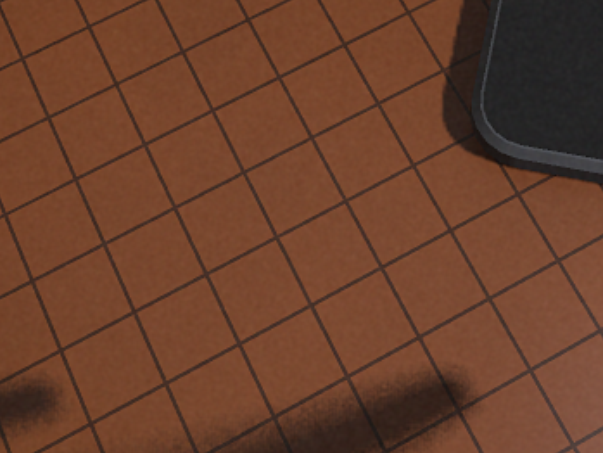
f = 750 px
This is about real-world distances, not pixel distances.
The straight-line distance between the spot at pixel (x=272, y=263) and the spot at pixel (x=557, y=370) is 5.4 cm.
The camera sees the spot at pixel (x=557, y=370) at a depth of 12.3 cm.
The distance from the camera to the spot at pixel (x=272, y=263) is 13.7 cm.
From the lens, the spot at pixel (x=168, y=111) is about 14.8 cm away.
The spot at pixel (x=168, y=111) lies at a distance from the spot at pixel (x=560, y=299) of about 8.1 cm.
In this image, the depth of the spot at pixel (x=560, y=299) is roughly 12.6 cm.
